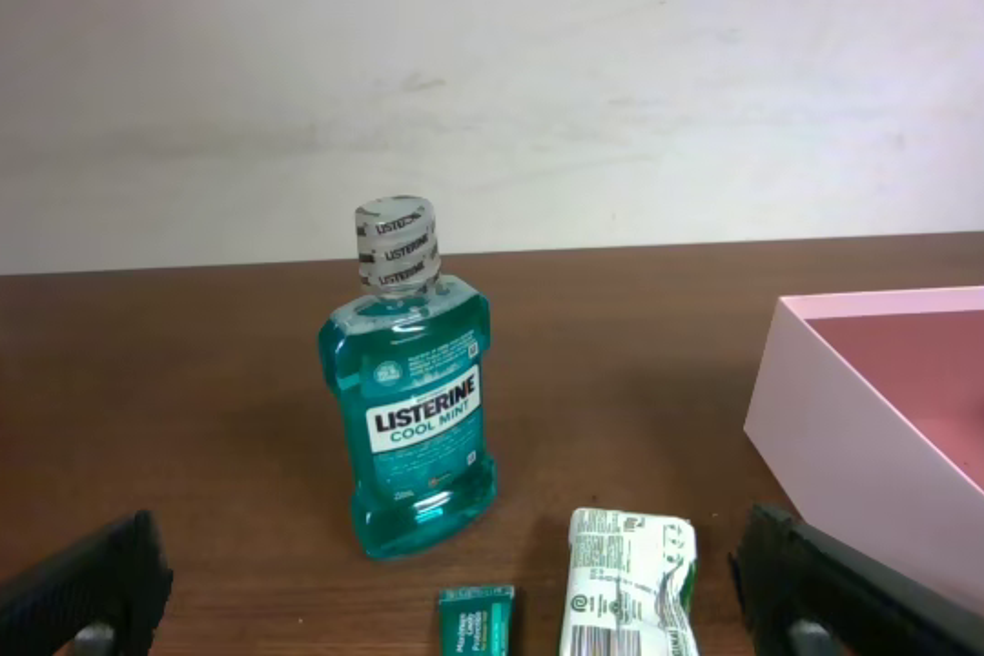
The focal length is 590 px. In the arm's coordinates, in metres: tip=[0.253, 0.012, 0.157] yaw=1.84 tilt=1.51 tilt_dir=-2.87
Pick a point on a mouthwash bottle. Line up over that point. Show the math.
Mouthwash bottle: at (409, 401)
Spot straight below the gripper: below the picture
Gap right in the picture ≈ -0.023 m
Gap up in the picture ≈ 0.136 m
Picture right, in the arm's axes = (cos(yaw), sin(yaw)) = (cos(1.84), sin(1.84)) = (-0.266, 0.964)
Picture up, in the arm's axes = (-sin(yaw), cos(yaw)) = (-0.964, -0.266)
Move = gap right × picture right + gap up × picture up = -0.023 × (-0.266, 0.964) + 0.136 × (-0.964, -0.266) = (-0.125, -0.058) m
Target = tip + move = (0.253, 0.012) + (-0.125, -0.058) = (0.128, -0.046) m
Distance to move = √((-0.125)² + (-0.058)²) = 0.138 m
Lined up to begin with (within 0.02 m)? 0.138 ≥ 0.02, so no
